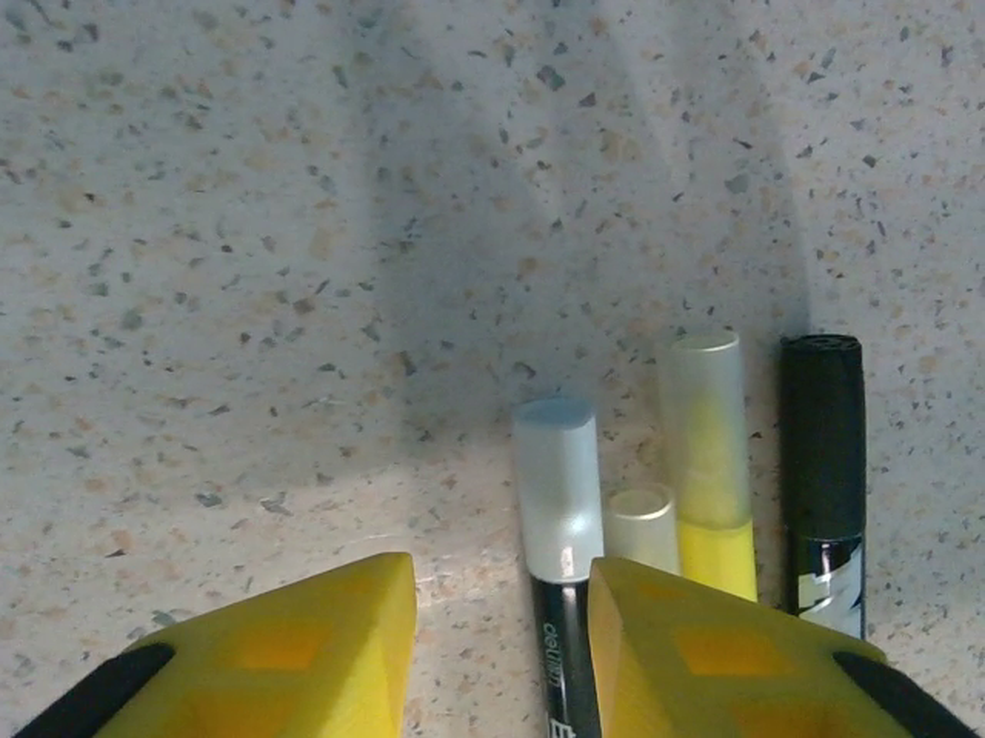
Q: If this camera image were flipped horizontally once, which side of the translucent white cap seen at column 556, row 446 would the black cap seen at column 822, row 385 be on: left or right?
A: left
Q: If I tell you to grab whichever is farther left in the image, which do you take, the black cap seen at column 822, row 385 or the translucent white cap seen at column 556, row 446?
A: the translucent white cap
